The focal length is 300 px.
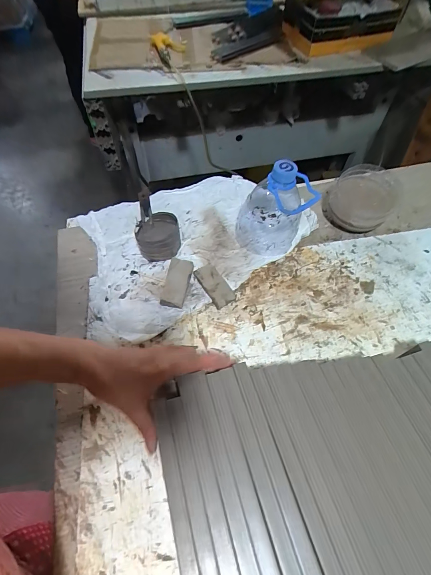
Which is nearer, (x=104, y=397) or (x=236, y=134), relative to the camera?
(x=104, y=397)

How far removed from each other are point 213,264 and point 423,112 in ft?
4.09

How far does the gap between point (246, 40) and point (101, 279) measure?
102.7 cm

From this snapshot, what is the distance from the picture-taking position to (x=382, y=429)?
30.1 centimetres

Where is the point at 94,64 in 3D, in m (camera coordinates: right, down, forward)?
(-0.420, -0.773, 1.032)

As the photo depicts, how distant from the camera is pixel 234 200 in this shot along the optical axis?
51.7cm

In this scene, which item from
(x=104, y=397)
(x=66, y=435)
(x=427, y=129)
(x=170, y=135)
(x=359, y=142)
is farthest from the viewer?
(x=359, y=142)

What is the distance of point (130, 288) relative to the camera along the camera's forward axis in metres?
0.44

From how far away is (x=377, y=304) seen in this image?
43.1 centimetres

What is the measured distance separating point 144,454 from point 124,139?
116.5 cm

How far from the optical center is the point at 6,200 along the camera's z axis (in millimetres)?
2148

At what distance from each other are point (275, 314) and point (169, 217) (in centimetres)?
21.9

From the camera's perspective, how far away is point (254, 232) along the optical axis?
48.5cm

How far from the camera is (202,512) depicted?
0.886ft

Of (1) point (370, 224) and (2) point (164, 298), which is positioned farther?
(1) point (370, 224)

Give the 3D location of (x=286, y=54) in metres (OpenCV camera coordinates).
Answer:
(0.240, -0.788, 1.007)

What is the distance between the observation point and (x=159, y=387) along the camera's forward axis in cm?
30.6

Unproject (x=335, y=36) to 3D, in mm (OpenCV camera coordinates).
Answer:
(369, -771, 916)

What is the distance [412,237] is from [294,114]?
1.05 m

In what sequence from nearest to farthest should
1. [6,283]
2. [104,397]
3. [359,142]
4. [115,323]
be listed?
1. [104,397]
2. [115,323]
3. [359,142]
4. [6,283]

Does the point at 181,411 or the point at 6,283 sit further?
the point at 6,283

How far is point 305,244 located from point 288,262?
0.06 metres

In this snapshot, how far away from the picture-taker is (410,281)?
1.490 ft
